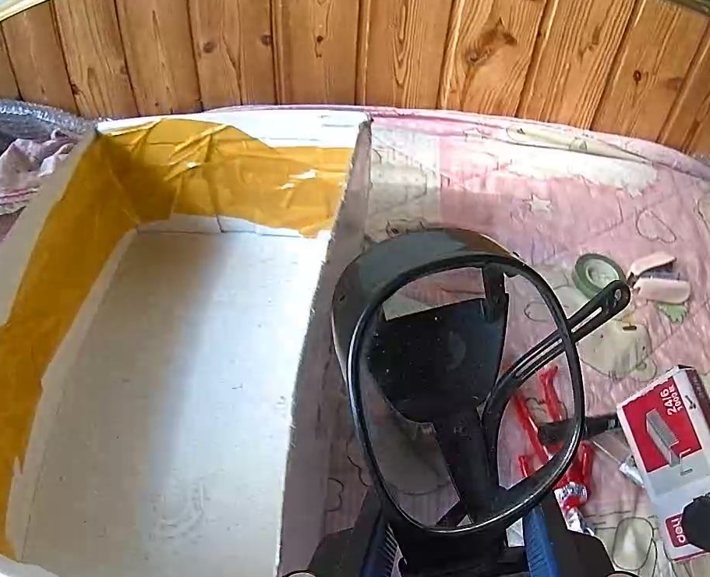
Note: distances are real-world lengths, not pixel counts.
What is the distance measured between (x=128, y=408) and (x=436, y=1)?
0.449 meters

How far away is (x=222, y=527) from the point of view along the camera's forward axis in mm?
255

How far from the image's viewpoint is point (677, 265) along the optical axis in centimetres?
38.6

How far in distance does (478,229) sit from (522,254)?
44 mm

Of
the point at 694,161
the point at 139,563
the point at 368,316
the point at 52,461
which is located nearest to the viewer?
the point at 368,316

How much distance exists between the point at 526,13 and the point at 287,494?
478 mm

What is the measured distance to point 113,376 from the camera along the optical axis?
0.324 m

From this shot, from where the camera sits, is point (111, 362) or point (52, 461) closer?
point (52, 461)

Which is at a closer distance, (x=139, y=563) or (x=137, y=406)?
(x=139, y=563)

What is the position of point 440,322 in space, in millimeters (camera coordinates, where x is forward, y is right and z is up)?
(98, 18, -7)

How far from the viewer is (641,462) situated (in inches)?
5.91

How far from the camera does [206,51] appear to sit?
1.560 feet

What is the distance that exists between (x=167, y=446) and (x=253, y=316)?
114 millimetres

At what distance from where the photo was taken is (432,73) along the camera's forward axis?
484 mm

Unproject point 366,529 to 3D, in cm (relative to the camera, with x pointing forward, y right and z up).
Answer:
(9.0, 0.1, -4.9)

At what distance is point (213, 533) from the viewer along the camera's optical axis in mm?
252

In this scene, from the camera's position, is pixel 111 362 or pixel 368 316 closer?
pixel 368 316

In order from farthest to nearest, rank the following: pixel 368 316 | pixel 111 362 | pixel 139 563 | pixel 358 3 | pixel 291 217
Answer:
pixel 358 3 > pixel 291 217 > pixel 111 362 > pixel 139 563 > pixel 368 316

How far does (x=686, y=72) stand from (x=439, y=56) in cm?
28.2

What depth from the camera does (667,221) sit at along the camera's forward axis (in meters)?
0.429

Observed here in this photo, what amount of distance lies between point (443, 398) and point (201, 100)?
0.538m

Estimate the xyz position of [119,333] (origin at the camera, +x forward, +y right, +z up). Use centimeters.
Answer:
(34.8, -18.9, -2.7)

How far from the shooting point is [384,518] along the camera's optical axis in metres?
0.095
